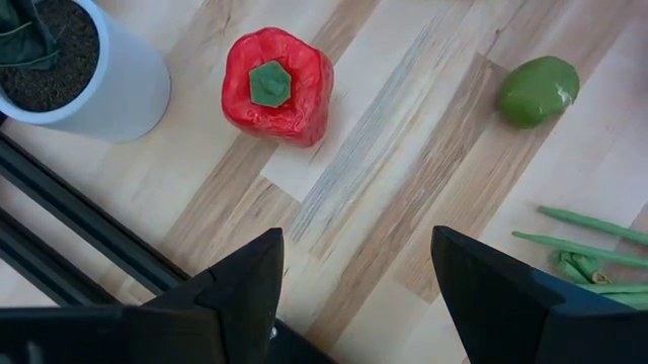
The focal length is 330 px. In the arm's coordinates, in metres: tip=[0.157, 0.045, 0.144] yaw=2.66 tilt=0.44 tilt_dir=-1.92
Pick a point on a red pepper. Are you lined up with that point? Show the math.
Red pepper: pixel (277, 84)
Where the gripper would land: (352, 226)
Offset right in the picture ≈ -0.046 m
Offset up in the picture ≈ 0.088 m
Picture right, in the arm's axes = (cos(yaw), sin(yaw)) = (cos(2.66), sin(2.66)) = (-0.886, 0.463)
Picture up, in the arm's axes = (-sin(yaw), cos(yaw)) = (-0.463, -0.886)
Move = offset right · picture right + offset up · picture up = -0.046 · (-0.886, 0.463) + 0.088 · (-0.463, -0.886) = (0.000, -0.099) m
Goal = tip + move = (0.157, 0.045) + (0.000, -0.099) = (0.157, -0.054) m
Length of the move = √(0.000² + (-0.099)²) = 0.099 m
Lined up (within 0.02 m)? 0.099 ≥ 0.02, so no
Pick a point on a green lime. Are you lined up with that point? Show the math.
Green lime: pixel (541, 86)
Where the gripper would land: (352, 226)
Offset right in the picture ≈ 0.130 m
Offset up in the picture ≈ 0.097 m
Picture right, in the arm's axes = (cos(yaw), sin(yaw)) = (cos(2.66), sin(2.66)) = (-0.886, 0.463)
Picture up, in the arm's axes = (-sin(yaw), cos(yaw)) = (-0.463, -0.886)
Move = offset right · picture right + offset up · picture up = 0.130 · (-0.886, 0.463) + 0.097 · (-0.463, -0.886) = (-0.160, -0.026) m
Goal = tip + move = (0.157, 0.045) + (-0.160, -0.026) = (-0.003, 0.019) m
Length of the move = √((-0.160)² + (-0.026)²) = 0.162 m
Lined up (within 0.02 m)? 0.162 ≥ 0.02, so no
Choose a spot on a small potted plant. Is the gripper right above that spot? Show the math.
Small potted plant: pixel (86, 81)
Where the gripper would land: (352, 226)
Offset right in the picture ≈ -0.177 m
Offset up in the picture ≈ 0.097 m
Picture right, in the arm's axes = (cos(yaw), sin(yaw)) = (cos(2.66), sin(2.66)) = (-0.886, 0.463)
Picture up, in the arm's axes = (-sin(yaw), cos(yaw)) = (-0.463, -0.886)
Move = offset right · picture right + offset up · picture up = -0.177 · (-0.886, 0.463) + 0.097 · (-0.463, -0.886) = (0.112, -0.168) m
Goal = tip + move = (0.157, 0.045) + (0.112, -0.168) = (0.269, -0.123) m
Length of the move = √(0.112² + (-0.168)²) = 0.202 m
Lined up (within 0.02 m)? 0.202 ≥ 0.02, so no
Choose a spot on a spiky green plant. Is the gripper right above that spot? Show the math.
Spiky green plant: pixel (27, 41)
Where the gripper would land: (352, 226)
Offset right in the picture ≈ -0.192 m
Offset up in the picture ≈ 0.110 m
Picture right, in the arm's axes = (cos(yaw), sin(yaw)) = (cos(2.66), sin(2.66)) = (-0.886, 0.463)
Picture up, in the arm's axes = (-sin(yaw), cos(yaw)) = (-0.463, -0.886)
Move = offset right · picture right + offset up · picture up = -0.192 · (-0.886, 0.463) + 0.110 · (-0.463, -0.886) = (0.119, -0.186) m
Goal = tip + move = (0.157, 0.045) + (0.119, -0.186) = (0.276, -0.141) m
Length of the move = √(0.119² + (-0.186)²) = 0.221 m
Lined up (within 0.02 m)? 0.221 ≥ 0.02, so no
